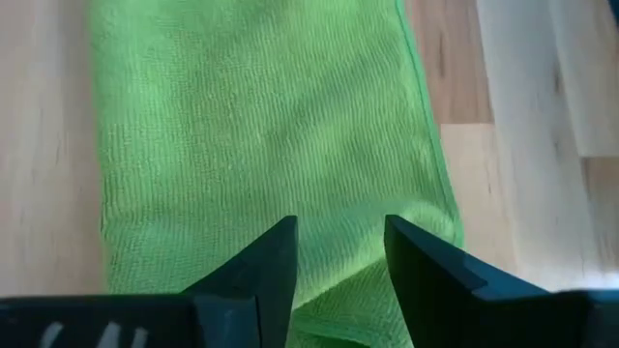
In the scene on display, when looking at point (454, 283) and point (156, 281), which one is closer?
point (454, 283)

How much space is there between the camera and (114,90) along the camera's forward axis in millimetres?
139

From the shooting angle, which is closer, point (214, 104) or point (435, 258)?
point (435, 258)

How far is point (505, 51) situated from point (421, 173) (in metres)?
0.09

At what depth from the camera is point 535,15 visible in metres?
0.17

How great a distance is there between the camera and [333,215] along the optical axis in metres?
0.14

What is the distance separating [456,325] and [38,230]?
155 millimetres

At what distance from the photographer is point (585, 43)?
171mm

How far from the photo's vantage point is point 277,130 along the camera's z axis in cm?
14.4

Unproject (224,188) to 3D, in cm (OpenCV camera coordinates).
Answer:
(-4.0, 0.6, 13.7)

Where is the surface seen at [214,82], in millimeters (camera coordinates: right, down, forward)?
(-47, -43, 145)

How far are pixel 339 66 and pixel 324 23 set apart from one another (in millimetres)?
24

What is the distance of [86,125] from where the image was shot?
0.443 feet

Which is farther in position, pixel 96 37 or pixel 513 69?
pixel 513 69

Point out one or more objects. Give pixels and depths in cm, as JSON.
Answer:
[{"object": "cloth", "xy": [262, 136], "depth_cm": 14.3}]

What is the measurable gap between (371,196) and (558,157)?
0.10 metres

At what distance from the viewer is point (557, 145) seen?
0.522 ft

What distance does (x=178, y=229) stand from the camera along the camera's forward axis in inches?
5.21
